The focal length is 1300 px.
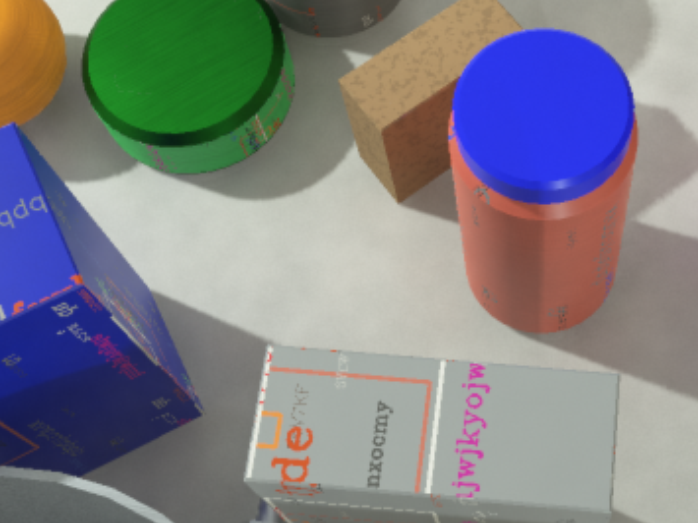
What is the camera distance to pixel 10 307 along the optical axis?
15.39 inches

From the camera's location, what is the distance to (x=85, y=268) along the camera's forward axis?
40.9 centimetres

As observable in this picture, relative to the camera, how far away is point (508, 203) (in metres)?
0.41

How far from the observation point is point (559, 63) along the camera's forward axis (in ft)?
1.33

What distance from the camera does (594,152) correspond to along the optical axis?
0.39 meters

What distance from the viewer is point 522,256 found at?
443 mm

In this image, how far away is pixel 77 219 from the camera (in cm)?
44.5
